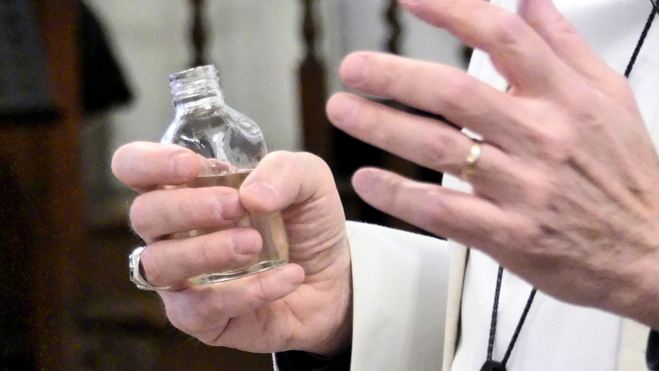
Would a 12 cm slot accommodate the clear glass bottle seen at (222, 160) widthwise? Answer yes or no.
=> Yes.
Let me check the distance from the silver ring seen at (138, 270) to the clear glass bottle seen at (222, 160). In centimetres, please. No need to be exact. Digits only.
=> 6
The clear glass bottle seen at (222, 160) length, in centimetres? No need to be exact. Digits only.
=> 10
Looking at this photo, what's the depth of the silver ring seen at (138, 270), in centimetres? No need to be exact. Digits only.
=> 36
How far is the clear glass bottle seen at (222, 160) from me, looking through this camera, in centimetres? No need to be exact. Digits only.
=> 38
